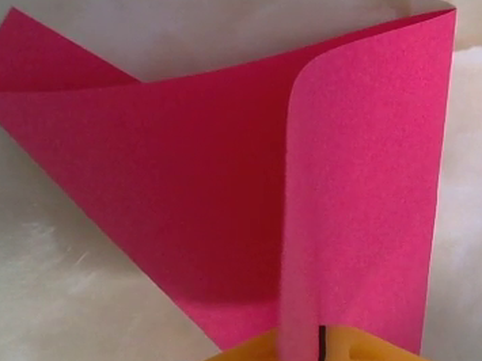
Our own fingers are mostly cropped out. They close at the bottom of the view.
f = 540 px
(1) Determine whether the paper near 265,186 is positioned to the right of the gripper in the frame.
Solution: no
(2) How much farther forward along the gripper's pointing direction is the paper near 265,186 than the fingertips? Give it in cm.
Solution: 1.8 cm
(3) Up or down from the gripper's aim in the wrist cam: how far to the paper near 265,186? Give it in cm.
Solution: 2.4 cm up
